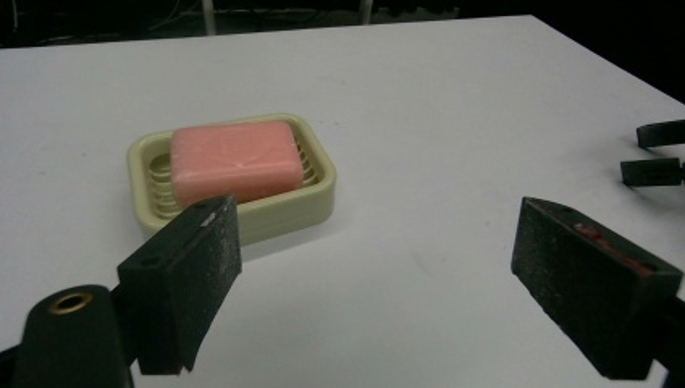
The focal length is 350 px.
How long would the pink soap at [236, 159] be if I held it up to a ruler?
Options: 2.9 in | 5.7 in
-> 2.9 in
